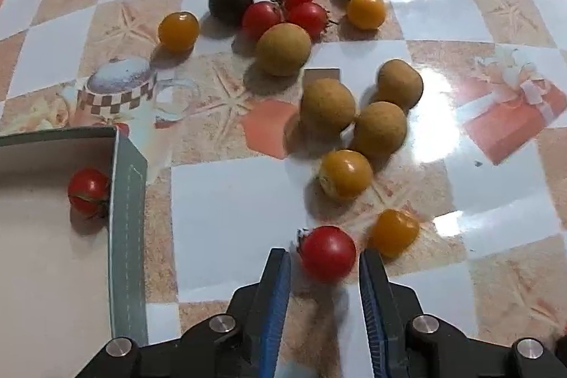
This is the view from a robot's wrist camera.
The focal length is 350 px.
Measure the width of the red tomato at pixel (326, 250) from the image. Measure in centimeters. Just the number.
2.1
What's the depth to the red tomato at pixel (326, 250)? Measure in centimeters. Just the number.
12.5
